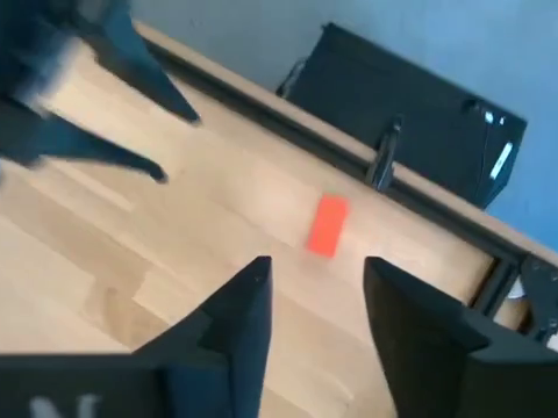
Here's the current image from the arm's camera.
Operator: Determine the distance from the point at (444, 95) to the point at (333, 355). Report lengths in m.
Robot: 0.579 m
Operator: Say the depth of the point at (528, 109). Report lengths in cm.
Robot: 116.7 cm
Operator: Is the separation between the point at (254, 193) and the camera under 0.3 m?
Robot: no
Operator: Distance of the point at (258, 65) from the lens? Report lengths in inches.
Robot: 49.0 in
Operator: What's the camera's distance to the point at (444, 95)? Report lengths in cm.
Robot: 74.9 cm
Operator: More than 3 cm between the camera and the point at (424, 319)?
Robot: yes
